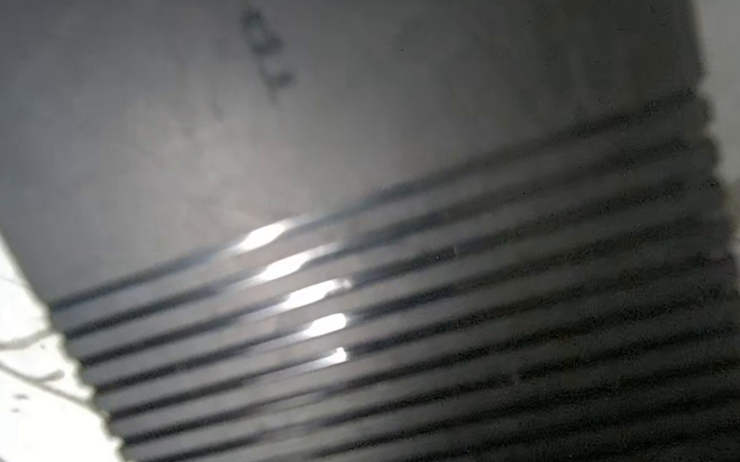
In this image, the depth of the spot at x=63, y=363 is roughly 0.10 m.
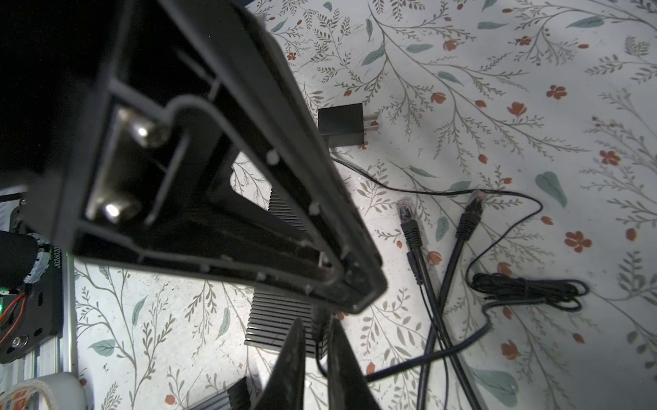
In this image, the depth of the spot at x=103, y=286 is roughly 0.27 m.
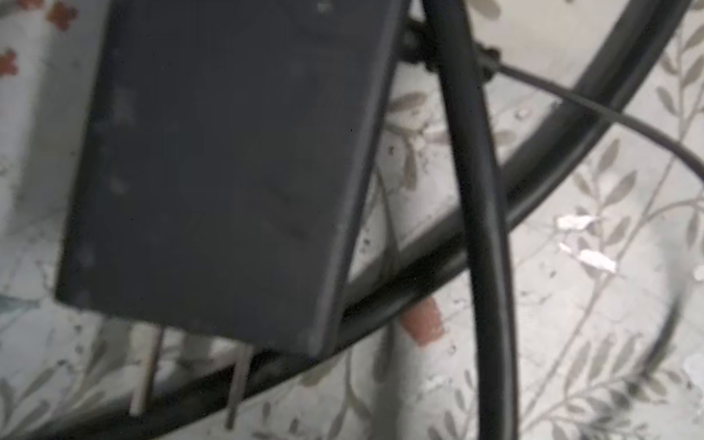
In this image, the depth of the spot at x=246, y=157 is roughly 0.07 m.
